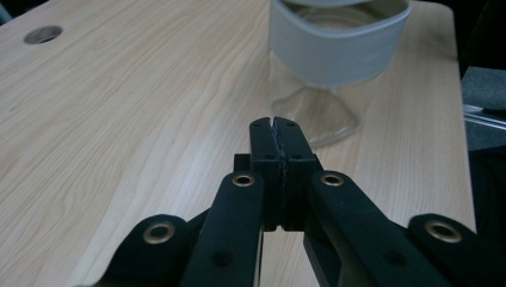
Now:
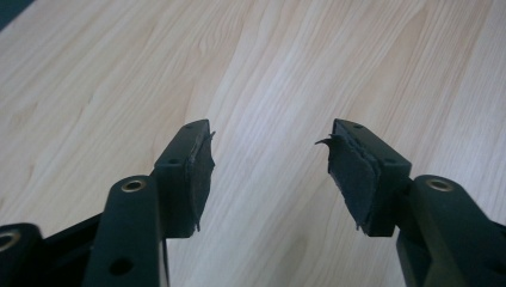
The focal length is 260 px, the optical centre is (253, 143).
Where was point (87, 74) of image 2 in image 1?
out of view
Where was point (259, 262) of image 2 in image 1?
out of view
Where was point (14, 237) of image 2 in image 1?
on the gripper
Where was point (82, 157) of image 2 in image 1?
out of view
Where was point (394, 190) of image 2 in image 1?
on the gripper
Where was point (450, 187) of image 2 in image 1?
on the gripper
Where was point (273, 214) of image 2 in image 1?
out of view
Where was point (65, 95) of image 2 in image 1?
out of view
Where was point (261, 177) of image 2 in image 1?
out of view
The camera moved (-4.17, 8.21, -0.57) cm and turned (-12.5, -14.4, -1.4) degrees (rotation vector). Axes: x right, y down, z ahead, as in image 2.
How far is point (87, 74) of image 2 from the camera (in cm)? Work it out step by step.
Same point in image 1: out of view, so can't triangulate
Depth by eye ≈ 26.3 cm
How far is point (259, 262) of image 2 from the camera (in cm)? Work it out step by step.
Same point in image 1: out of view, so can't triangulate
Depth by eye ≈ 14.7 cm
